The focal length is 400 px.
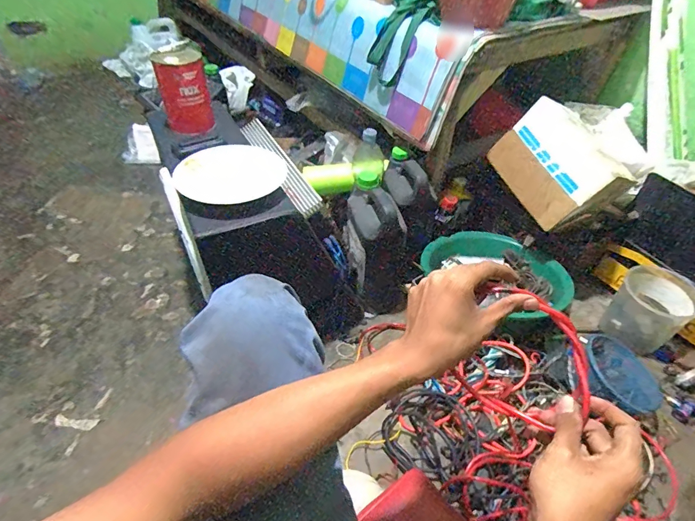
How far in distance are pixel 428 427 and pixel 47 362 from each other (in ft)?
2.842

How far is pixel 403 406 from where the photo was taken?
0.834 m

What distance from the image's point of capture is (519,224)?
1.091 meters

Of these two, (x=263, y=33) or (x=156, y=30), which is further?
(x=156, y=30)

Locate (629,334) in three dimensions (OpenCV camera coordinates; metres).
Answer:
(0.668, 0.175, 0.915)

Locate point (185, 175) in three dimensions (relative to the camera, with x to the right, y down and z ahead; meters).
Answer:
(-0.308, -0.161, 0.799)

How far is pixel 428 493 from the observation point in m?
0.559

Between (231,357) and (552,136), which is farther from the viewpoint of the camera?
(552,136)

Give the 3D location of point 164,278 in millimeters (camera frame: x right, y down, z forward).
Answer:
(-497, 51, 1126)

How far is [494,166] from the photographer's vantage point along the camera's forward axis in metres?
1.032

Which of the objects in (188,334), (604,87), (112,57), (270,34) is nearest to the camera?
(188,334)

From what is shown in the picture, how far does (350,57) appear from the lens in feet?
3.485

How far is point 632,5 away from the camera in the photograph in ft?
3.424

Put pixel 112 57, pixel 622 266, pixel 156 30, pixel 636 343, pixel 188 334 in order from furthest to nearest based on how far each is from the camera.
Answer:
pixel 112 57 > pixel 156 30 > pixel 622 266 > pixel 636 343 > pixel 188 334

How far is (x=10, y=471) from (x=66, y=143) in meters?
1.164

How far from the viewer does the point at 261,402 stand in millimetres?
366

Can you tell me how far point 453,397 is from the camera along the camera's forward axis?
825 mm

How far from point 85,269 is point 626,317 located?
4.585ft

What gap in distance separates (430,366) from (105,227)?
1.239m

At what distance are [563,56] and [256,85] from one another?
42.24 inches

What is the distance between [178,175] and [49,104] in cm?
164.6

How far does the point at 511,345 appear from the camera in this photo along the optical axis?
2.816ft

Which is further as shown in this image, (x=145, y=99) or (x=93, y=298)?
(x=145, y=99)
